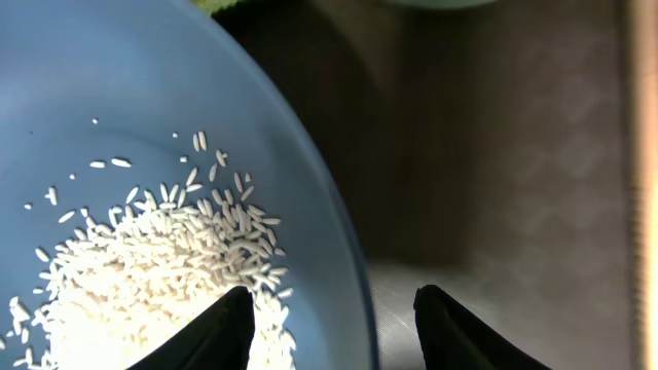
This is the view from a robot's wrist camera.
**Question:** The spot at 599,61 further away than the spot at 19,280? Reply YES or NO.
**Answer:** NO

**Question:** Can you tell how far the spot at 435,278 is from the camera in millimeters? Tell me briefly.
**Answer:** Looking through the camera, the spot at 435,278 is about 113 mm away.

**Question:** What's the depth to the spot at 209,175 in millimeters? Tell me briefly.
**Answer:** Relative to the camera, the spot at 209,175 sits at a depth of 116 mm.

